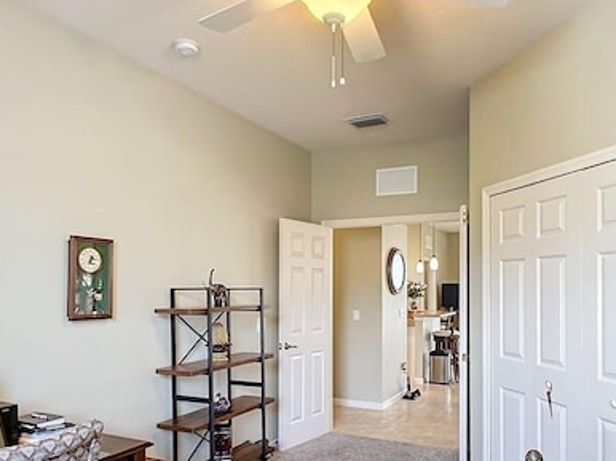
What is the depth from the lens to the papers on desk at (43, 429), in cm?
224.3
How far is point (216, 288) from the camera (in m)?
3.592
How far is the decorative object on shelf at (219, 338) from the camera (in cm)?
372.1
